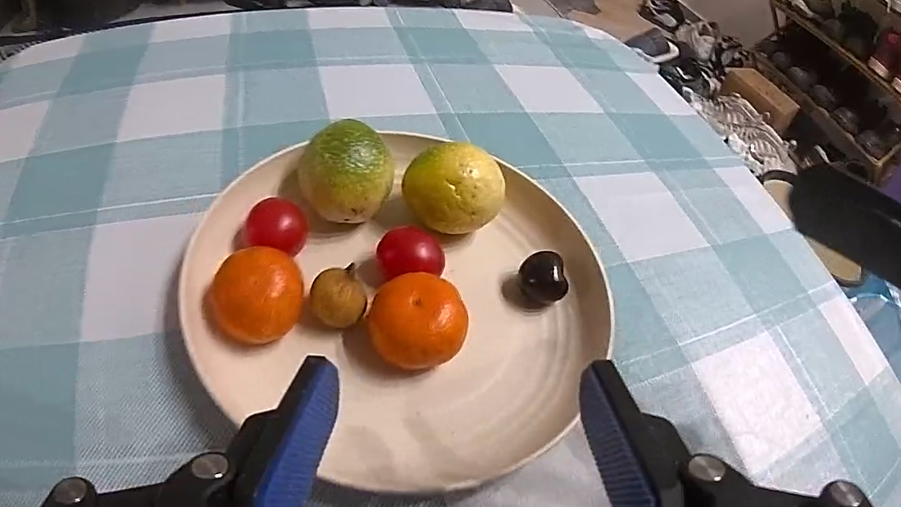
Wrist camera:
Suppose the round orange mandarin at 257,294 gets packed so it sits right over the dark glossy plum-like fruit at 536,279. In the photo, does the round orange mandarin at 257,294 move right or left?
right

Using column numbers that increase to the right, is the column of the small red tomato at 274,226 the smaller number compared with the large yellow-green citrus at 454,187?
yes

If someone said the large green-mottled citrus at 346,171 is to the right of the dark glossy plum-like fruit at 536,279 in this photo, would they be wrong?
yes

